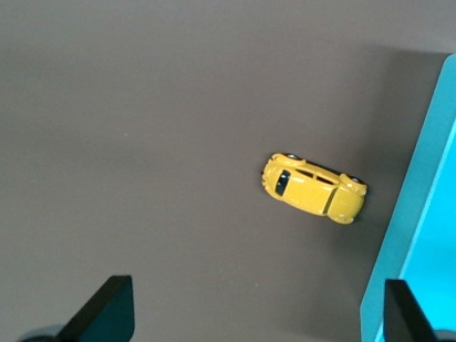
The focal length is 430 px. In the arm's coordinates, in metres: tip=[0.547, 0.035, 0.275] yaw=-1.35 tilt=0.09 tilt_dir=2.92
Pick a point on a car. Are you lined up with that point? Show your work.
Car: at (318, 190)
Where the gripper would land: (287, 137)
Offset right in the picture ~ 0.030 m
Offset up in the picture ~ -0.047 m
Picture right, in the arm's axes = (cos(yaw), sin(yaw)) = (cos(-1.35), sin(-1.35)) = (0.219, -0.976)
Picture up, in the arm's axes = (-sin(yaw), cos(yaw)) = (0.976, 0.219)
Move = offset right * picture right + offset up * picture up = 0.030 * (0.219, -0.976) + (-0.047) * (0.976, 0.219) = (-0.039, -0.040) m
Target = tip + move = (0.547, 0.035) + (-0.039, -0.040) = (0.508, -0.005) m
Distance to move = sqrt((-0.039)**2 + (-0.040)**2) = 0.056 m
Lined up (within 0.02 m)? 0.056 >= 0.02, so no
